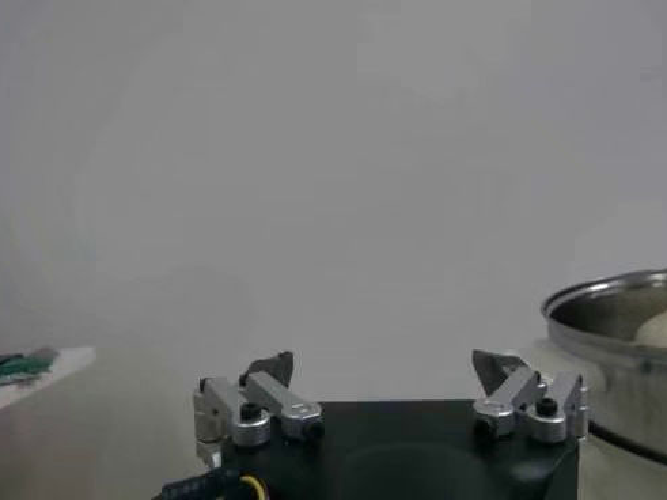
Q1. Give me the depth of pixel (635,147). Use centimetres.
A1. 60.4

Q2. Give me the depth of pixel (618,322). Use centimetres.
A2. 44.2

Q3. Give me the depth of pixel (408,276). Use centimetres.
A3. 64.8

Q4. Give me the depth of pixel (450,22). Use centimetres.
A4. 61.1

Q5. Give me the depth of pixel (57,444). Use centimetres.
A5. 71.4

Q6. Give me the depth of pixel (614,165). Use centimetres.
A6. 60.9

